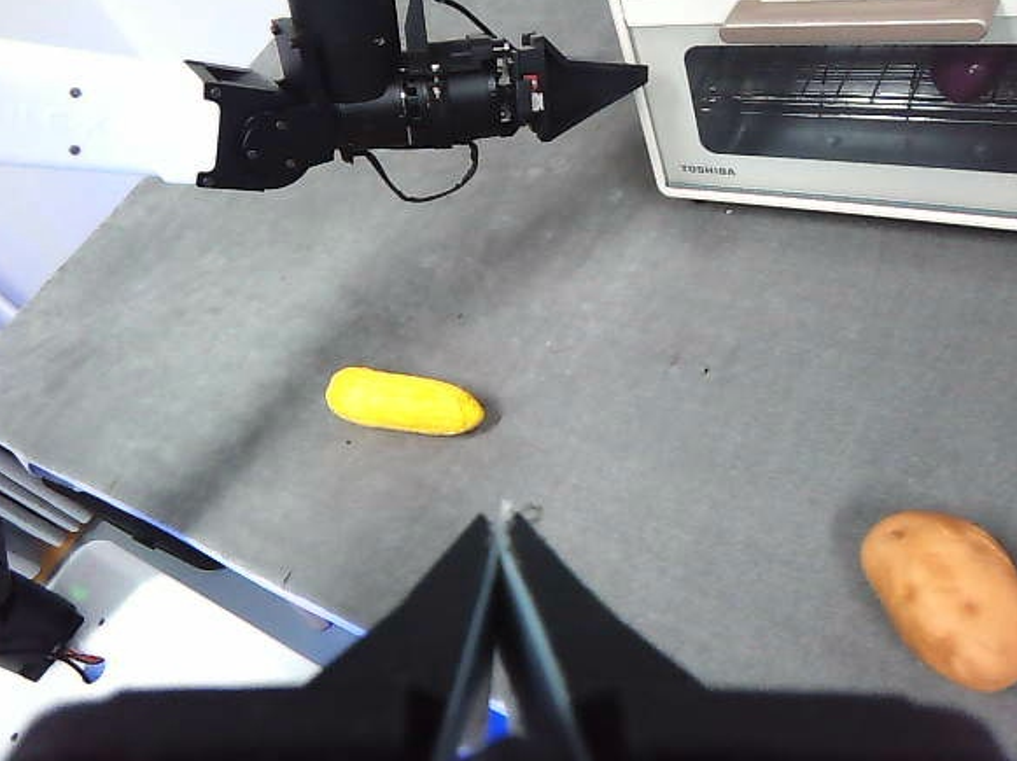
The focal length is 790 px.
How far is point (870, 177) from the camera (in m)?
0.52
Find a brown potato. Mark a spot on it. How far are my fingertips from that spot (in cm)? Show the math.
Where the fingertips would meet: at (501, 533), depth ~ 13.4 cm
Brown potato: at (953, 599), depth ~ 36.2 cm
Ahead = object depth - fingertip depth = 36.2 - 13.4 = 22.8 cm
Right of the fingertips ~ 20.6 cm
Down from the fingertips ~ 7.4 cm
Distance = sqrt(ahead**2 + right**2 + down**2) = sqrt(22.8**2 + 20.6**2 + 7.4**2) = 31.6 cm
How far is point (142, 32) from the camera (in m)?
1.46
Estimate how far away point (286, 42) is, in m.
0.44
